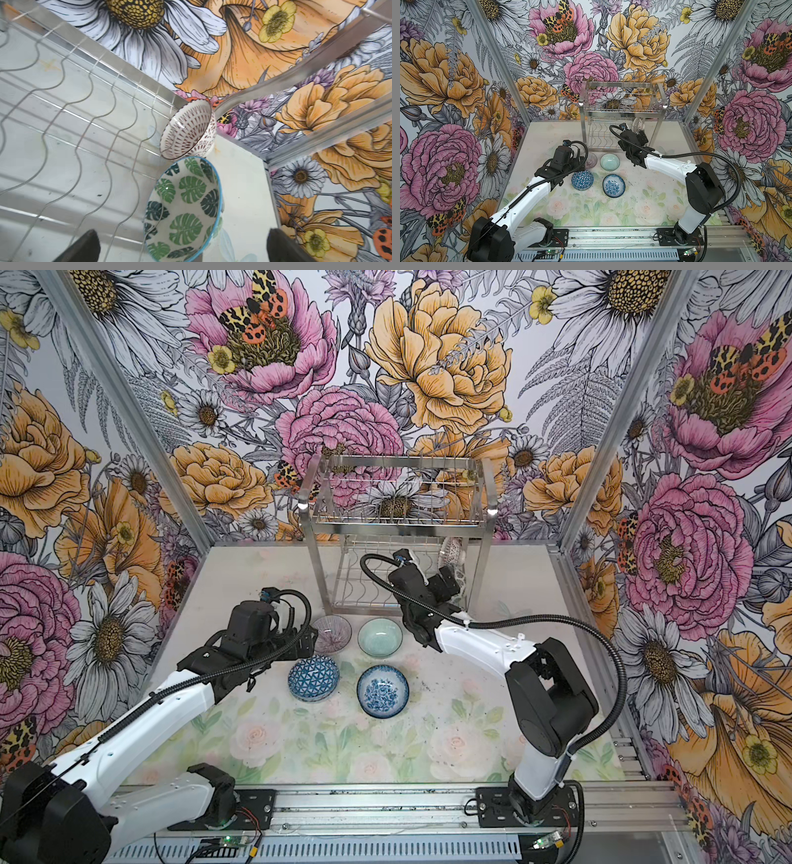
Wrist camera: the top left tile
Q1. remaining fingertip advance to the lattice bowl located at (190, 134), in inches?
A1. 9.6 inches.

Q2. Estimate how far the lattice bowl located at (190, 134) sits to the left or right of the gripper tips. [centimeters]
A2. 1.6 centimeters to the right.

